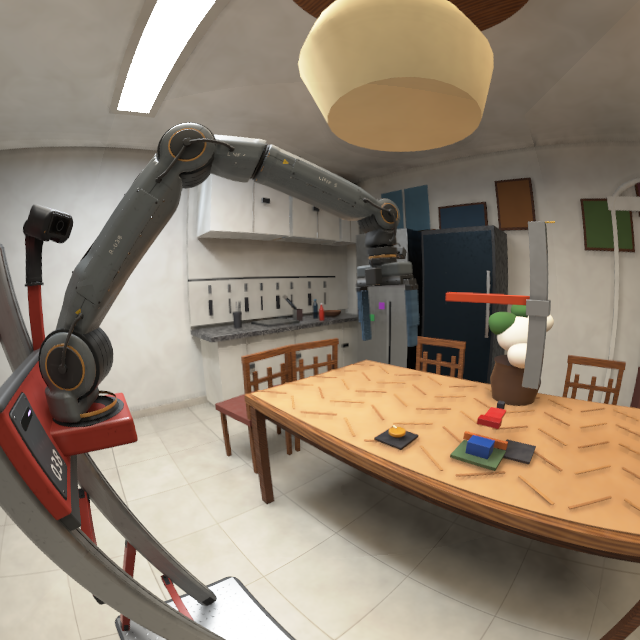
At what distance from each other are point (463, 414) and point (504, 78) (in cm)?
241.0

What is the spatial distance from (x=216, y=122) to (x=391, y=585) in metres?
3.690

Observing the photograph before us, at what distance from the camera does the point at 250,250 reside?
363.2 cm

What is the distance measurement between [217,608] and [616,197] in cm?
432.2

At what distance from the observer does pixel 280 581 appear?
3.535 ft

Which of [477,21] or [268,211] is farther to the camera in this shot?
[268,211]

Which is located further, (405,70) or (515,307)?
(515,307)

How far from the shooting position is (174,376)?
316.4 cm

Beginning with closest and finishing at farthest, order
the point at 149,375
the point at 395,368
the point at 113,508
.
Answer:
the point at 113,508, the point at 395,368, the point at 149,375

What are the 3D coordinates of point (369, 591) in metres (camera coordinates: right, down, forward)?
(0.232, 1.270, 1.002)

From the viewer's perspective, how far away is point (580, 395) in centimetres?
240.8

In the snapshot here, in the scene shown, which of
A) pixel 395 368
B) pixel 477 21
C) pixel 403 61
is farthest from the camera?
pixel 395 368

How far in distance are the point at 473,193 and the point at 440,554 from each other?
3644 mm

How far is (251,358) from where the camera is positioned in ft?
6.341

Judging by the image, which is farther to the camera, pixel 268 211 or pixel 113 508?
pixel 268 211

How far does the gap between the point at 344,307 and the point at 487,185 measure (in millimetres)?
2832

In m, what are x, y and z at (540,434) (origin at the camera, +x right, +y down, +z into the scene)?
(0.931, 0.483, 0.979)

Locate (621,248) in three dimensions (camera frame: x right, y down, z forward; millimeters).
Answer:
(3056, -725, 1918)

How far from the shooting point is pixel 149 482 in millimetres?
1776

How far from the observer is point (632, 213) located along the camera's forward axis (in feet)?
5.795

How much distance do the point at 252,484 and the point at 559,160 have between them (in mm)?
4307

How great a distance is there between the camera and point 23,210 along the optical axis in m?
1.823

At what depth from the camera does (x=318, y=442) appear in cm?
121.5
